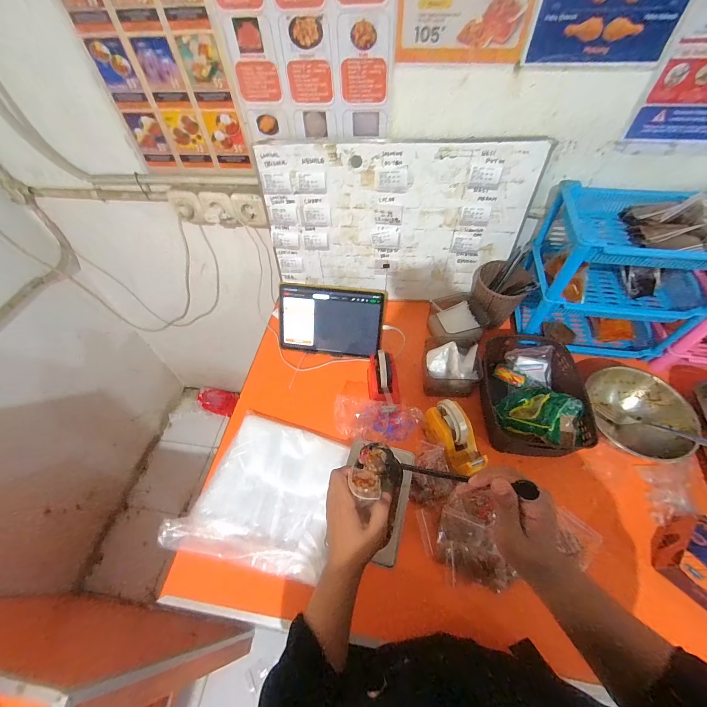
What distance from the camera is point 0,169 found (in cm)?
88.6

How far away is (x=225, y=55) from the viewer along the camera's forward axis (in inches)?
23.44

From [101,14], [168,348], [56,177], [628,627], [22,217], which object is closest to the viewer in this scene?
[628,627]

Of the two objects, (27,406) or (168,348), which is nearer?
(27,406)

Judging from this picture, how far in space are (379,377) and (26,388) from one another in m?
1.21

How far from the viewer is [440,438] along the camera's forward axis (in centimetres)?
62.4

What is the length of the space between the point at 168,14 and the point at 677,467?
4.056 ft

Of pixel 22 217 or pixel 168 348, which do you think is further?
pixel 168 348

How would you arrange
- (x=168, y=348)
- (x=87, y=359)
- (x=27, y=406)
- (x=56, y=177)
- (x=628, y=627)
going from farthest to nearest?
(x=168, y=348), (x=87, y=359), (x=27, y=406), (x=56, y=177), (x=628, y=627)

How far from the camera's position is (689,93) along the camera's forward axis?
539mm

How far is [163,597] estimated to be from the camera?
1.793 feet

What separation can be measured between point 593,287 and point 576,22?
0.49 m

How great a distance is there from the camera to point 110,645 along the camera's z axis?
1.22 m

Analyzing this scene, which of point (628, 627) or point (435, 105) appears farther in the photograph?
point (435, 105)

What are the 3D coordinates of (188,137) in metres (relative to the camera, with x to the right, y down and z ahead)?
(-0.368, -0.481, 0.722)

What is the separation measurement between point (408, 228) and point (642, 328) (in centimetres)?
59.6

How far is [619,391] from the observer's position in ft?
2.31

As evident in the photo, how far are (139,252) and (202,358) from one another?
0.63 metres

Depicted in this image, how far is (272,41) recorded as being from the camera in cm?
57.0

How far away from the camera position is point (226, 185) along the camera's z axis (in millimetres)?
787

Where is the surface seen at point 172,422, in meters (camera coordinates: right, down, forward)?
(-0.941, 0.358, 1.684)

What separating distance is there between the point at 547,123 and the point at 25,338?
5.048 ft

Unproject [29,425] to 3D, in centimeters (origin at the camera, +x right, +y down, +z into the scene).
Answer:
(-110.7, 24.8, 110.6)
